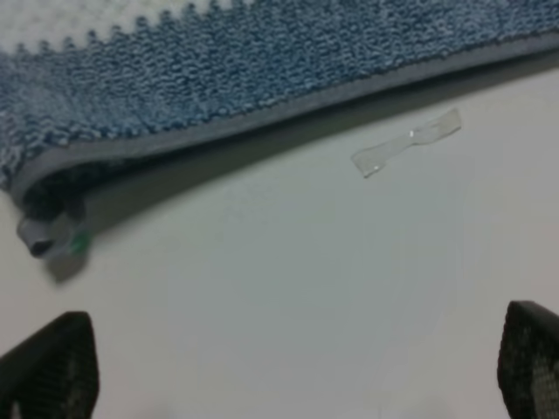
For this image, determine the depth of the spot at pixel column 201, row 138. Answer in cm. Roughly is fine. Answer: 18
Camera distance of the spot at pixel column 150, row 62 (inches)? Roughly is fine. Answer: 7
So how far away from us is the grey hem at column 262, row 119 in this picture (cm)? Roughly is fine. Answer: 18
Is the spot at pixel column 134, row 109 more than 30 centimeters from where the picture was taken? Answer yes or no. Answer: No.
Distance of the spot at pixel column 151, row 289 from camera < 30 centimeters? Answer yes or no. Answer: Yes.
